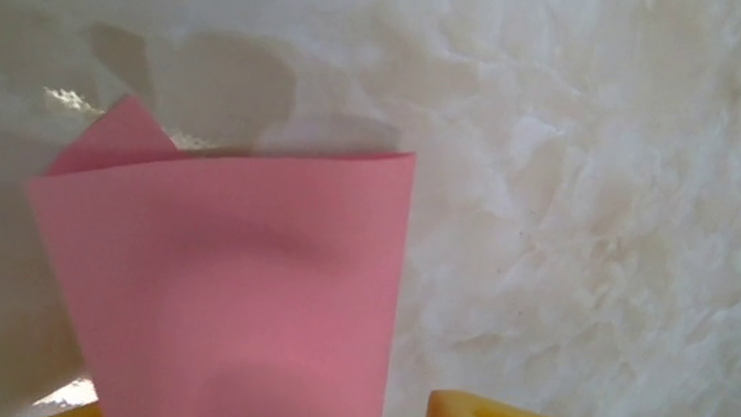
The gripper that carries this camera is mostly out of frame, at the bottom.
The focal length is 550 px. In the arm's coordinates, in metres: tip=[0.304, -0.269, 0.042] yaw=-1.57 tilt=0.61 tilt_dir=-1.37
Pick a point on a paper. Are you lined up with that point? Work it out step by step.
Paper: at (238, 322)
Where the gripper would land, going straight down: (278, 389)
Error right in the image ≈ -0.006 m
Error up in the image ≈ 0.016 m
Image right, in the arm's axes = (cos(yaw), sin(yaw)) = (cos(-1.57), sin(-1.57)) = (0.001, -1.000)
Image up, in the arm's axes = (-sin(yaw), cos(yaw)) = (1.000, 0.001)
Move = error right × image right + error up × image up = -0.006 × (0.001, -1.000) + 0.016 × (1.000, 0.001) = (0.016, 0.006) m
Goal = tip + move = (0.304, -0.269) + (0.016, 0.006) = (0.320, -0.263) m
Length of the move = √(0.016² + 0.006²) = 0.017 m
Lined up (within 0.02 m)? 0.017 < 0.02, so yes
